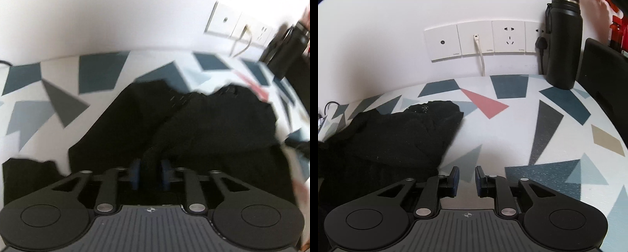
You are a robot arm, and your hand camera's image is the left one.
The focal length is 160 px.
Out of the black garment at (202, 130) and pixel (222, 75), closest to the camera is the black garment at (202, 130).
In this image, the depth of pixel (189, 60) is roughly 34.5 cm.
The scene depth at pixel (86, 69) is 27.0 cm.
